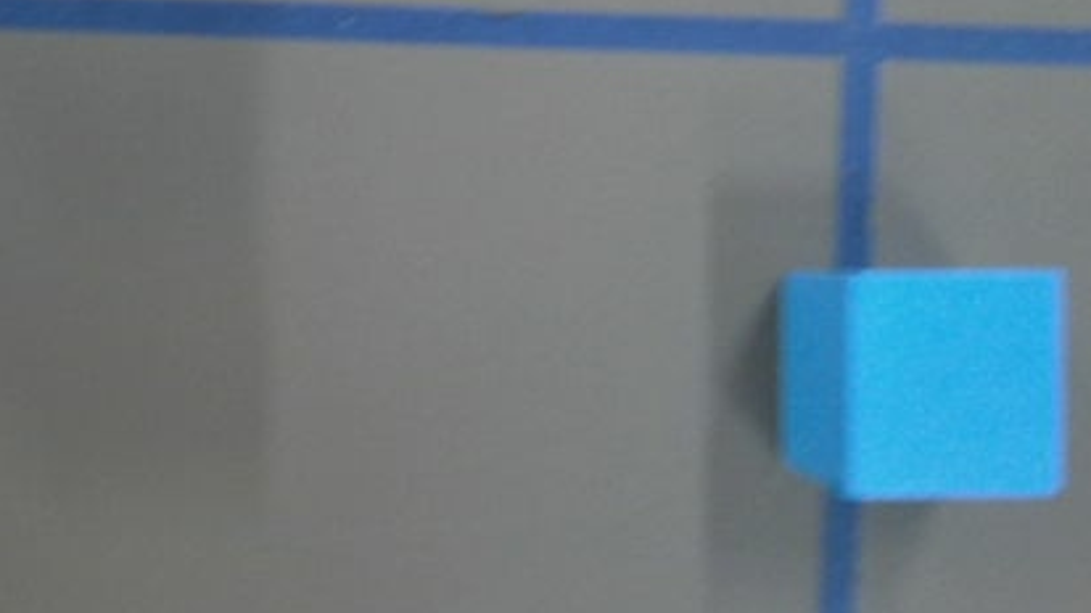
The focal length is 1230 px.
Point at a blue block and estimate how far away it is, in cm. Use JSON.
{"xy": [920, 384], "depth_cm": 27.8}
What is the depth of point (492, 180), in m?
0.326
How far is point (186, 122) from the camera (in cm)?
32.6
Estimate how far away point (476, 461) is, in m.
0.324
